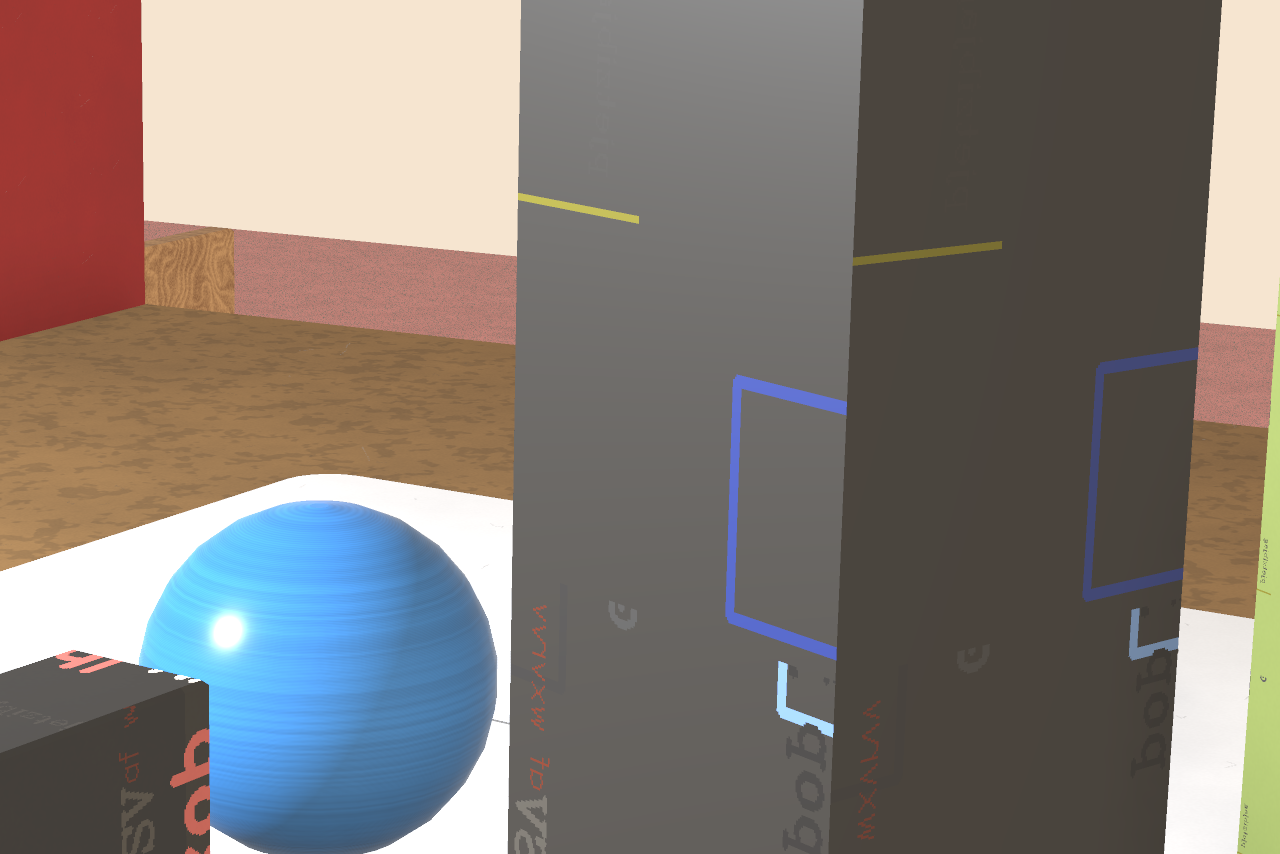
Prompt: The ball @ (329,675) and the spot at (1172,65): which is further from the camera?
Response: ball @ (329,675)

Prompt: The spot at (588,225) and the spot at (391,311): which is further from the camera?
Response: spot at (391,311)

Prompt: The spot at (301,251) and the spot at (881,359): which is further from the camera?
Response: spot at (301,251)

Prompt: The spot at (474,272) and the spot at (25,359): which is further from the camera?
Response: spot at (474,272)

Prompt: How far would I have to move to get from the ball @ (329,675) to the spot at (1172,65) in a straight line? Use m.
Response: 0.216

